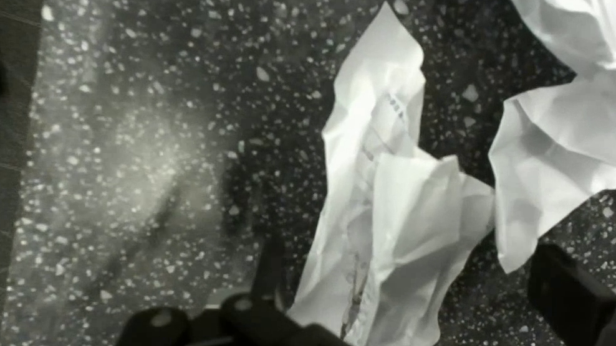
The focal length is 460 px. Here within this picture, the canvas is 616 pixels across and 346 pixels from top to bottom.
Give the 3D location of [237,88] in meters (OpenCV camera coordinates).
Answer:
(-0.022, -0.026, 0.144)

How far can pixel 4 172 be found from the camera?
99.8cm

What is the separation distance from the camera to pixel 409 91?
0.14m

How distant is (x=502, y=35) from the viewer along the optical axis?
0.14m

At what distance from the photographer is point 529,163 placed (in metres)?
0.14

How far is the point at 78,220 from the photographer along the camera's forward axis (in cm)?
15.3

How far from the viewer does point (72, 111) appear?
14.3 centimetres

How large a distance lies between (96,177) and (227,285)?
0.187 ft

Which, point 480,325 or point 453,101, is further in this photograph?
point 480,325

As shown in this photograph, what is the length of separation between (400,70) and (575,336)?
93 mm

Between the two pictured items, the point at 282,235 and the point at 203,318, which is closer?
the point at 203,318

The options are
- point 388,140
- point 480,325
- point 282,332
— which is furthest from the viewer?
point 480,325

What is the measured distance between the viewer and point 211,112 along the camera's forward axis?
14.5 cm

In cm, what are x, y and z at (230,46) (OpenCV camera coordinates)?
(-2.3, -3.8, 14.0)

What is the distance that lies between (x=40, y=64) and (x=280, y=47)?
0.231 feet

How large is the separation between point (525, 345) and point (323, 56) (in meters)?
0.14

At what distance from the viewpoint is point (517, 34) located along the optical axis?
14.4 centimetres

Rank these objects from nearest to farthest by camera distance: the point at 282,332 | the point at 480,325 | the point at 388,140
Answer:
the point at 282,332, the point at 388,140, the point at 480,325

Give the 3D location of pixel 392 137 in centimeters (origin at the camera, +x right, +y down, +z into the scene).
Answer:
(2.6, -1.1, 13.9)

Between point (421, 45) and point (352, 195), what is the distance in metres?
0.05

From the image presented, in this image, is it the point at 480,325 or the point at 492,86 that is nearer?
the point at 492,86

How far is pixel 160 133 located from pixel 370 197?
0.227 ft

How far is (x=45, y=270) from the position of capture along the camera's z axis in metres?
0.16
